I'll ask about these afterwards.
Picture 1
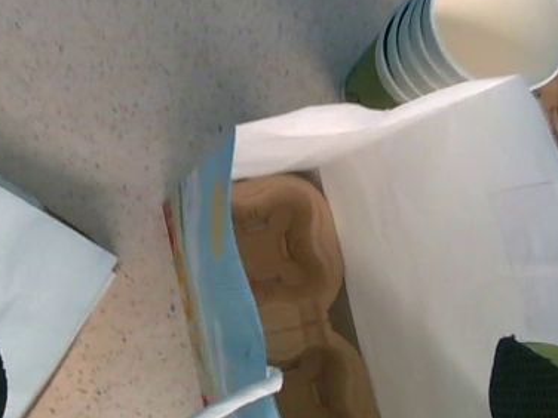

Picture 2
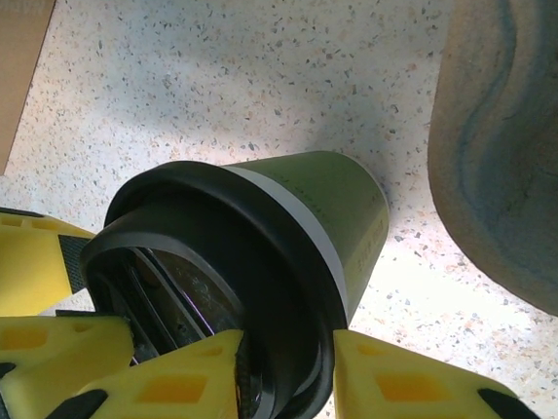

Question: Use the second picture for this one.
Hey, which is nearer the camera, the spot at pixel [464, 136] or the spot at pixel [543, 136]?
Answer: the spot at pixel [464, 136]

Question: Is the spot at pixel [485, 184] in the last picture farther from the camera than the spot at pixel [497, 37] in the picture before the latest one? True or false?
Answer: false

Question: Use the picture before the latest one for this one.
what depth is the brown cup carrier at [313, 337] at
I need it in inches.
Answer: 16.4 in

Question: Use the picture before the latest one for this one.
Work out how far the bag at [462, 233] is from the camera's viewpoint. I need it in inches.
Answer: 11.2 in

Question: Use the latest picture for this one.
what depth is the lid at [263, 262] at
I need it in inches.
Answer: 3.5 in

